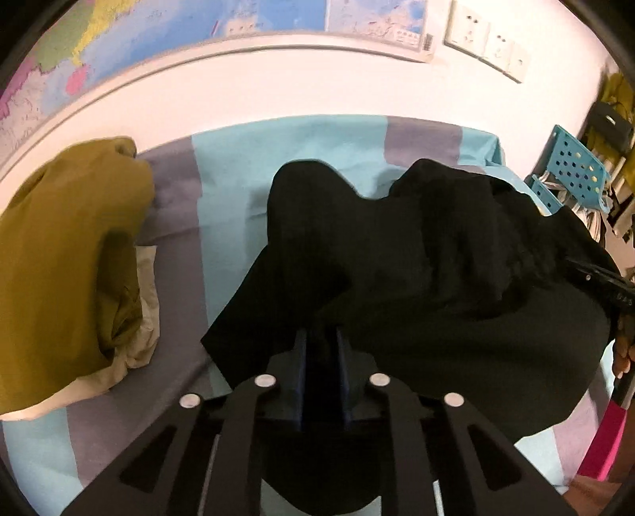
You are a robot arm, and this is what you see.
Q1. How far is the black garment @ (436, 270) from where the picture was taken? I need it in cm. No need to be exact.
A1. The depth is 15 cm.

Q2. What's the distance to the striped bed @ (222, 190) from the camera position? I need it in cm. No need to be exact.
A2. It's 24 cm away.

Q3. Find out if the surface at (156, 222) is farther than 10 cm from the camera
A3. yep

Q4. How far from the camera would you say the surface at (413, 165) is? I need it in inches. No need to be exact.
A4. It's 8 in away.

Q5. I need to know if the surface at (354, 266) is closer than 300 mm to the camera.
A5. yep

